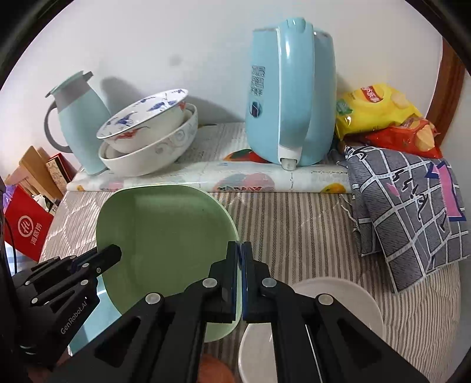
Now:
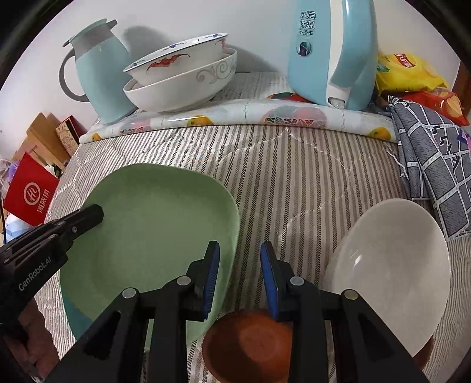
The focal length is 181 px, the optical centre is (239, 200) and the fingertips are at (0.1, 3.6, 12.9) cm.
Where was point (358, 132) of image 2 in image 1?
[310, 190]
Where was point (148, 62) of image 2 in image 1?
[114, 135]
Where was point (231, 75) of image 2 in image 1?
[190, 139]
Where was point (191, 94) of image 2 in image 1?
[153, 163]
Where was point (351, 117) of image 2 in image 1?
[301, 178]
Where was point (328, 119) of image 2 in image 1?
[275, 184]
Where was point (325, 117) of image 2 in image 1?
[272, 183]
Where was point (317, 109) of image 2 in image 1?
[265, 175]
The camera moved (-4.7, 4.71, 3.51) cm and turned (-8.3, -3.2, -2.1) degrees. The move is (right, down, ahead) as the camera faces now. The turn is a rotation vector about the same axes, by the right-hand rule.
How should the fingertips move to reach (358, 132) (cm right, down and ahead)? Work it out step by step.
Match in image 1: (310, 190)
Lens distortion: too large to triangulate
Depth by eye ≈ 18.6 cm
Right of the camera ≈ 15.5 cm
Down from the camera ≈ -8.9 cm
From the fingertips = (right, down, depth) − fingertips = (15.5, -8.9, 18.6) − (0.1, 3.6, 12.9) = (15.4, -12.5, 5.7) cm
Is that point where the fingertips would close? no
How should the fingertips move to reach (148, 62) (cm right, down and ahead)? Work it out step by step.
Match in image 1: (114, 135)
Lens distortion: too large to triangulate
Depth by eye ≈ 15.7 cm
Right of the camera ≈ -11.5 cm
Down from the camera ≈ -17.4 cm
From the fingertips = (right, down, depth) − fingertips = (-11.5, -17.4, 15.7) − (0.1, 3.6, 12.9) = (-11.6, -21.0, 2.8) cm
Is that point where the fingertips would close? no
